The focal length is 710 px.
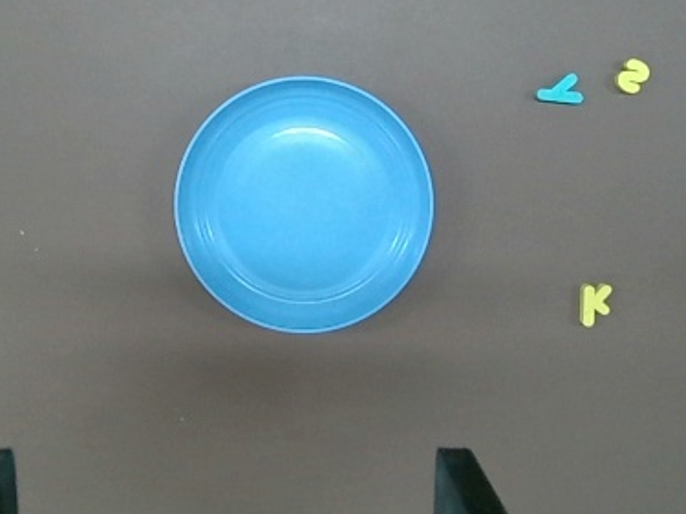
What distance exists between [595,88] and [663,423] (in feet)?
0.910

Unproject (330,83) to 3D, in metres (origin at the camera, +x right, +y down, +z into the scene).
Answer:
(-0.010, -0.130, 0.523)

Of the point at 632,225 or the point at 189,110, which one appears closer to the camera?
the point at 189,110

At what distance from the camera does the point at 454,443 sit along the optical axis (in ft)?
1.993

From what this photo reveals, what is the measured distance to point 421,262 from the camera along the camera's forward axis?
0.578 meters

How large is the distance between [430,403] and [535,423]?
8.7 cm

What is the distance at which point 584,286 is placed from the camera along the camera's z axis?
0.586 meters

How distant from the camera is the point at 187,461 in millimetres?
599

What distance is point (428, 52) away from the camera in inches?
21.52

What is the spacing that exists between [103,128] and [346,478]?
1.147 ft

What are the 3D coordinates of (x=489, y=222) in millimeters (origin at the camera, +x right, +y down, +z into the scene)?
(114, -29, 575)

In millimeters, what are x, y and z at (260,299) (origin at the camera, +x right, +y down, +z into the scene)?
(-66, 33, 563)

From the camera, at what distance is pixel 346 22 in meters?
0.539

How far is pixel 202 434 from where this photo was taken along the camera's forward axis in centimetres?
59.5

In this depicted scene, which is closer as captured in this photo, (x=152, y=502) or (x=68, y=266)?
(x=68, y=266)

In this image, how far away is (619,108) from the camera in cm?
56.3

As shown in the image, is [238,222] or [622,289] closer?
[238,222]

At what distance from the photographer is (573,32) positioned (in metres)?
0.550

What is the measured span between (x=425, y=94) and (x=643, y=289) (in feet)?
0.768

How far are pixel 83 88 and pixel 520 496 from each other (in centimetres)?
48.8

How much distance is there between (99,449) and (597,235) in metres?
0.443
